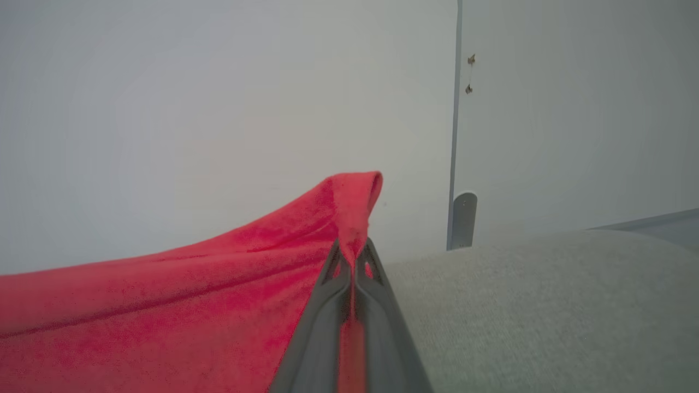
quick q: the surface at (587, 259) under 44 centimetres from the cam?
Yes.

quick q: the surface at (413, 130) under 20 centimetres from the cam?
No.

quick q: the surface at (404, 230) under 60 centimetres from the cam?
Yes.

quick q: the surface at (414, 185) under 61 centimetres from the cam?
Yes.

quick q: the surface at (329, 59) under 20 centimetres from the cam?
No.

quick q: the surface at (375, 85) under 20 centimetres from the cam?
No.

